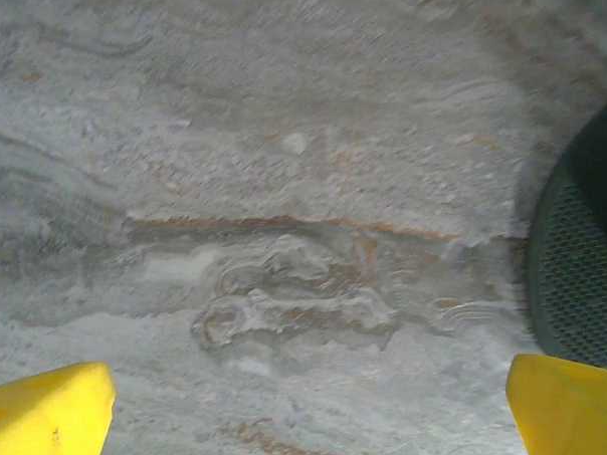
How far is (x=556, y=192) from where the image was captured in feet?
0.664

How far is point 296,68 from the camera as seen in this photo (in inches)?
7.23

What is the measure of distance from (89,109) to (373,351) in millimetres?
182

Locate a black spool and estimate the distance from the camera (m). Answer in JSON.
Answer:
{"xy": [578, 261], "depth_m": 0.209}

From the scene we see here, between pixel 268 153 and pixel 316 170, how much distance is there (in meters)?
0.024

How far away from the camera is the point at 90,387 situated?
8.5 centimetres

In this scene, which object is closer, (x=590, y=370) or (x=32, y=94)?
(x=590, y=370)

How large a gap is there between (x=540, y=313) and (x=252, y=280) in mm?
156

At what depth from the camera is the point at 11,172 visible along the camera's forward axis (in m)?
0.179

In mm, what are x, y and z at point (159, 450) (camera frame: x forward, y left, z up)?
(207, 77, -119)

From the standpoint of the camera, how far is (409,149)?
7.64 inches

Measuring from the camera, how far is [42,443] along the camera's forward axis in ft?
0.230

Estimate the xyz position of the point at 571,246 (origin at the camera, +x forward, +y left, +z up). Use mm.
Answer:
(207, -142, -10)

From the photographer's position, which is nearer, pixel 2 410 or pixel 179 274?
pixel 2 410

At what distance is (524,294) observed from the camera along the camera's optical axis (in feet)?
0.697

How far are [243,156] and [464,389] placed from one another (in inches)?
6.86

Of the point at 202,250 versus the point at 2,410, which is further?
the point at 202,250

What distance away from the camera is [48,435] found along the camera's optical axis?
0.072 metres
